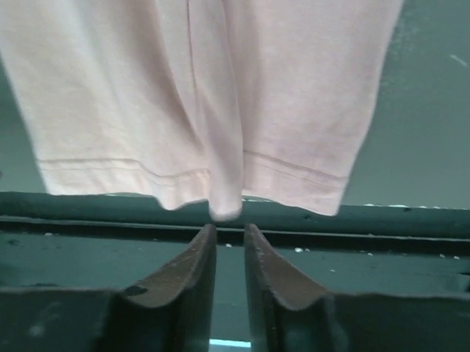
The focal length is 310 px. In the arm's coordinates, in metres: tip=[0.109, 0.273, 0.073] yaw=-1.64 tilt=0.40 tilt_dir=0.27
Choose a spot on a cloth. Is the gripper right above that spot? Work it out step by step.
Cloth: at (180, 100)
Where the gripper would land: (239, 193)
Offset right in the image: about -0.035 m
Offset up in the image: about 0.051 m
Image right, in the arm's axes = (cos(yaw), sin(yaw)) = (cos(-1.64), sin(-1.64)) = (-0.069, -0.998)
Image up, in the arm's axes = (-sin(yaw), cos(yaw)) = (0.998, -0.069)
Move = offset right * image right + offset up * image up = -0.035 * (-0.069, -0.998) + 0.051 * (0.998, -0.069) = (0.053, 0.031) m
Goal = tip + move = (0.109, 0.273) + (0.053, 0.031) = (0.162, 0.304) m
Length of the move = sqrt(0.053^2 + 0.031^2) = 0.061 m
Lined up (within 0.02 m)? 0.061 >= 0.02, so no
